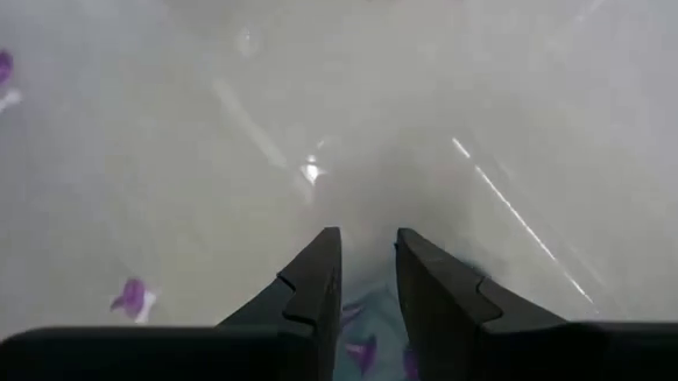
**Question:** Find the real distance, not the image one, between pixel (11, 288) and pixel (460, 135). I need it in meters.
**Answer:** Around 0.344 metres

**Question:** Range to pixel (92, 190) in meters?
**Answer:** Around 0.270 metres

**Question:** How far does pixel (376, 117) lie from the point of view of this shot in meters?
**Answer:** Around 0.242 metres

